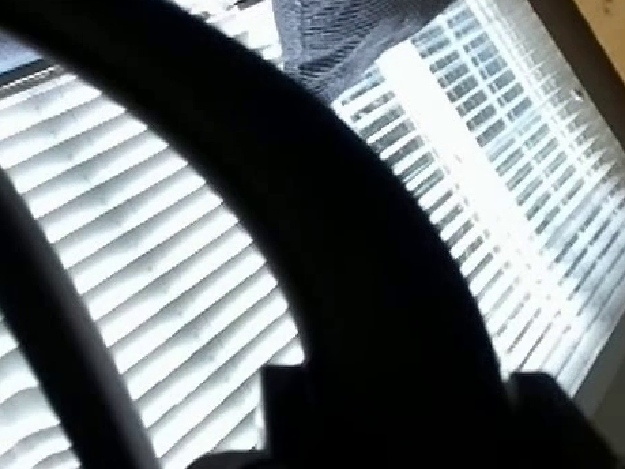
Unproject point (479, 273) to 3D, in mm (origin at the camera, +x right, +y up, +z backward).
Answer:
(367, -90, -2262)

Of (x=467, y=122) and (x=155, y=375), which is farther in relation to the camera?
(x=467, y=122)

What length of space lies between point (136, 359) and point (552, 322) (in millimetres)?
1188

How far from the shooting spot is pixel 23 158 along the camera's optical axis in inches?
59.30

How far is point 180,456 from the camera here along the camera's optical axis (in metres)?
1.45

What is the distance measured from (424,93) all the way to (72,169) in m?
1.16

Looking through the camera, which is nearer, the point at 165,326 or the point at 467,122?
the point at 165,326

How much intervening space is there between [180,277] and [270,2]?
0.63 meters

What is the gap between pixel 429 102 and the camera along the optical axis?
98.12 inches

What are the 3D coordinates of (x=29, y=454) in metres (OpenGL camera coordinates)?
(-0.381, -0.296, -1.297)

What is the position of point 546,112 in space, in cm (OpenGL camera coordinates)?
(63.4, 32.8, -285.4)

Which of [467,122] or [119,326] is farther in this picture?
[467,122]

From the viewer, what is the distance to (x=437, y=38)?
8.790 feet

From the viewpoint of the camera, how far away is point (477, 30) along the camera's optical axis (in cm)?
282.5

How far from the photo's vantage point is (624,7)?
9.228 feet

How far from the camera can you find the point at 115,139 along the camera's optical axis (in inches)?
64.95

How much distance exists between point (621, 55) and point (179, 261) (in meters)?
1.72

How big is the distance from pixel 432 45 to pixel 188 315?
1316mm

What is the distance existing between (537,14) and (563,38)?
0.331 ft

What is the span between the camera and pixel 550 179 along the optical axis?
2703 millimetres

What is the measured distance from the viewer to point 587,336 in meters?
2.41
